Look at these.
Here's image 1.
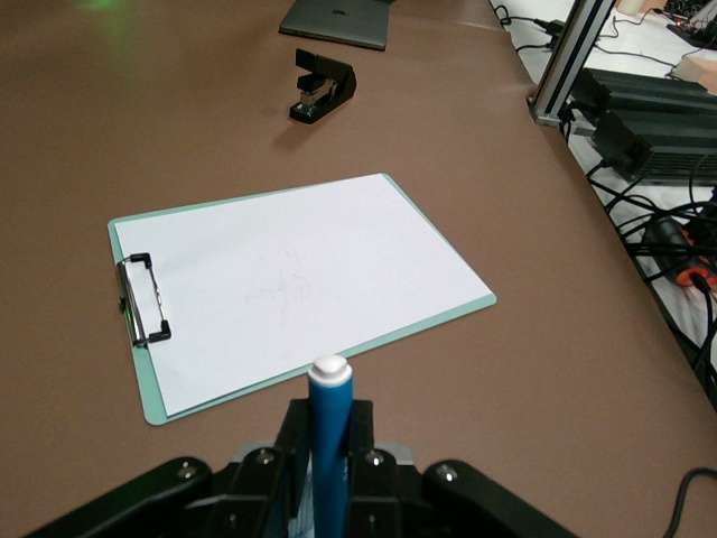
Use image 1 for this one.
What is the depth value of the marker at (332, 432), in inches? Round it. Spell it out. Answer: Six inches
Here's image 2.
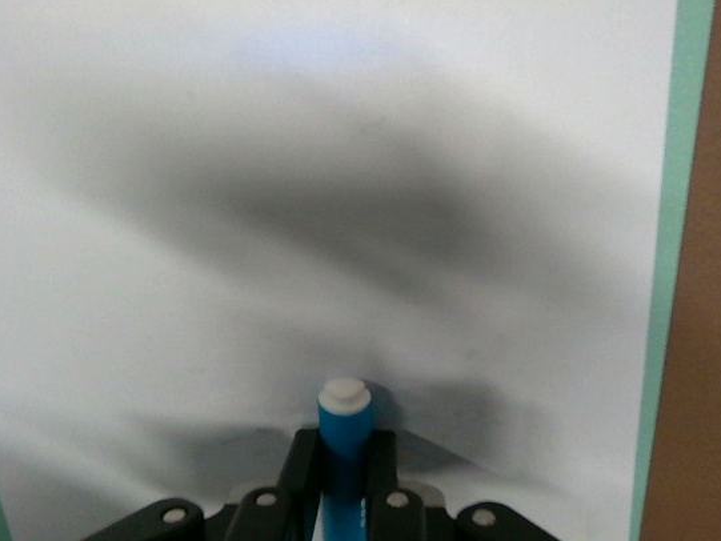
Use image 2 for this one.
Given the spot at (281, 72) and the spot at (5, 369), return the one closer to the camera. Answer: The spot at (281, 72)
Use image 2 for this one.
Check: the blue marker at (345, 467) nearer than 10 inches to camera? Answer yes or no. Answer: Yes
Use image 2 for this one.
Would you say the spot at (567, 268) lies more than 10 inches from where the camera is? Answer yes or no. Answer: No
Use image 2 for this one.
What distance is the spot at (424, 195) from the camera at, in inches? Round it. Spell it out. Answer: Six inches
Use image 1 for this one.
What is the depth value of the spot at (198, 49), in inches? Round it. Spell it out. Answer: Twenty-nine inches
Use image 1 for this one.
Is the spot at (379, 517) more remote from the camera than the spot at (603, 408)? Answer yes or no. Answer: No
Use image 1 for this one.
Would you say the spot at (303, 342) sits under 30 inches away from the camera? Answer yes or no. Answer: Yes
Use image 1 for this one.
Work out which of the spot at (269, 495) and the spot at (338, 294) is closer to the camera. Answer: The spot at (269, 495)
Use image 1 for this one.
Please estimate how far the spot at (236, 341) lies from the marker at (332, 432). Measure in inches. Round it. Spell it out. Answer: Eight inches
